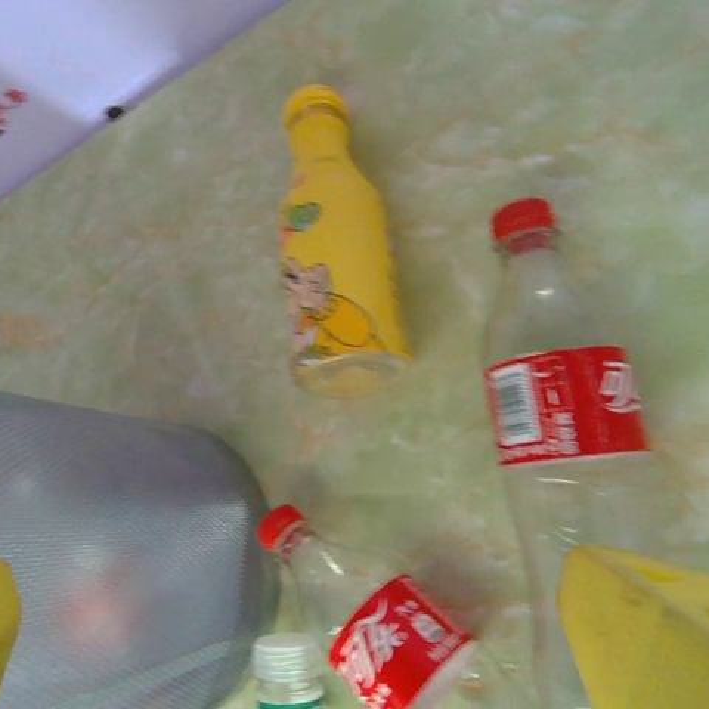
(1) The arm sets a ruler down so it separates the green-capped bottle located at x=284, y=665 from the red-capped bottle located at x=560, y=399. Which side of the ruler is the red-capped bottle located at x=560, y=399 on in the image, left or right?
Solution: Right
(2) Using pixel coordinates with the origin at the top-left corner, does the red-capped bottle located at x=560, y=399 have a smaller x value than the green-capped bottle located at x=284, y=665?
Solution: No
